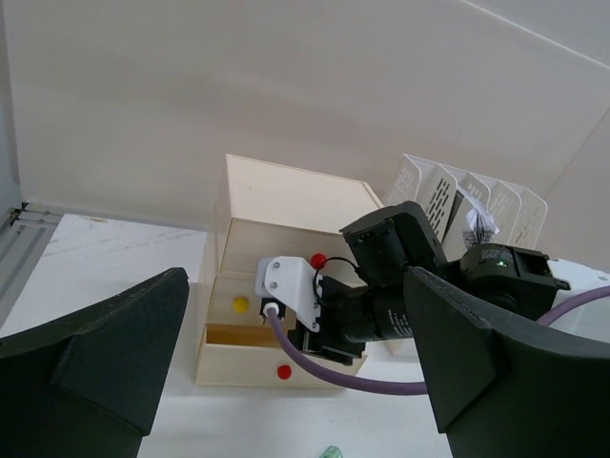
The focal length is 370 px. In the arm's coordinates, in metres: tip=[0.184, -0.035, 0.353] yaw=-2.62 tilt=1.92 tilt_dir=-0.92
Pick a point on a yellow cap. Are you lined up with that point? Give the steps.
Yellow cap: at (240, 304)
Going straight down, the gripper lands: below the image
Error right in the image ≈ -0.009 m
Error up in the image ≈ 0.233 m
Image right, in the arm's axes = (cos(yaw), sin(yaw)) = (cos(-2.62), sin(-2.62)) = (-0.867, -0.498)
Image up, in the arm's axes = (-sin(yaw), cos(yaw)) = (0.498, -0.867)
Move = error right × image right + error up × image up = -0.009 × (-0.867, -0.498) + 0.233 × (0.498, -0.867) = (0.124, -0.198) m
Target = tip + move = (0.184, -0.035) + (0.124, -0.198) = (0.308, -0.233) m
Distance to move = √(0.124² + (-0.198)²) = 0.234 m
Lined up (within 0.02 m)? 0.234 ≥ 0.02, so no
